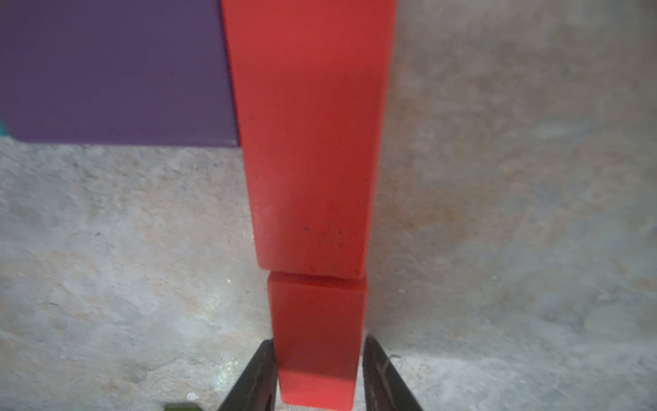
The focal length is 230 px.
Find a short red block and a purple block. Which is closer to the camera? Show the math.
Short red block: pixel (317, 309), depth: about 7.0 cm
Purple block: pixel (113, 71), depth: about 4.7 cm
Depths: 4.7 < 7.0
Answer: purple block
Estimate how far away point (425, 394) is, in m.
0.105
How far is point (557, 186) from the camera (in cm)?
6.1
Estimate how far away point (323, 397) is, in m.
0.090
